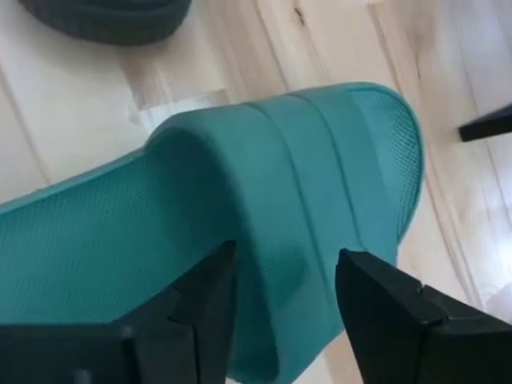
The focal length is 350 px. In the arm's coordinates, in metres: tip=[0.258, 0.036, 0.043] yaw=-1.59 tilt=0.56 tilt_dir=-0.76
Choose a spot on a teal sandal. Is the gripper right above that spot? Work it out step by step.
Teal sandal: at (264, 203)
Spot straight below the gripper: (287, 251)
Error right in the picture ≈ -0.010 m
Error up in the picture ≈ 0.015 m
Picture right, in the arm's axes = (cos(yaw), sin(yaw)) = (cos(-1.59), sin(-1.59)) = (-0.019, -1.000)
Picture up, in the arm's axes = (-sin(yaw), cos(yaw)) = (1.000, -0.019)
Move = error right × picture right + error up × picture up = -0.010 × (-0.019, -1.000) + 0.015 × (1.000, -0.019) = (0.015, 0.010) m
Target = tip + move = (0.258, 0.036) + (0.015, 0.010) = (0.273, 0.046) m
Length of the move = √(0.015² + 0.010²) = 0.018 m
Lined up (within 0.02 m)? 0.018 < 0.02, so yes
